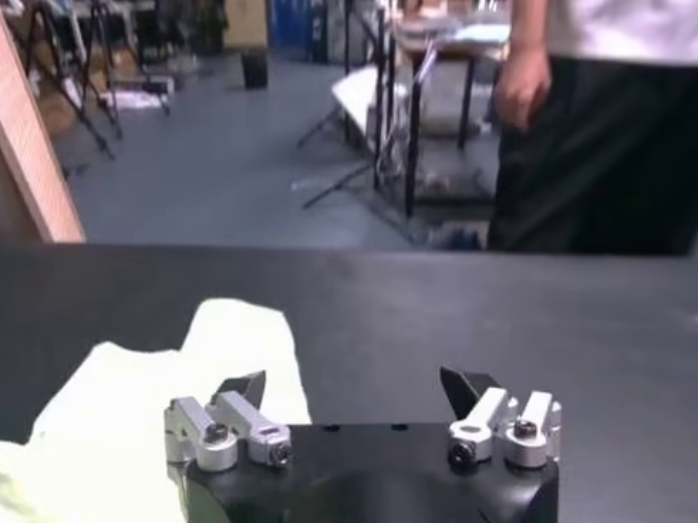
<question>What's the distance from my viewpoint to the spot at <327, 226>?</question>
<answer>219.5 cm.</answer>
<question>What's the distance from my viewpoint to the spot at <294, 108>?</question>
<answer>412.2 cm.</answer>
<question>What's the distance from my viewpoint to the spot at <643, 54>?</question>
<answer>75.5 cm.</answer>
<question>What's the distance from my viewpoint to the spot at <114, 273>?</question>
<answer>39.2 cm.</answer>
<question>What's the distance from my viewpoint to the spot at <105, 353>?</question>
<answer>30.4 cm.</answer>
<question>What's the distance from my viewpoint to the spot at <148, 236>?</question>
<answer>214.2 cm.</answer>
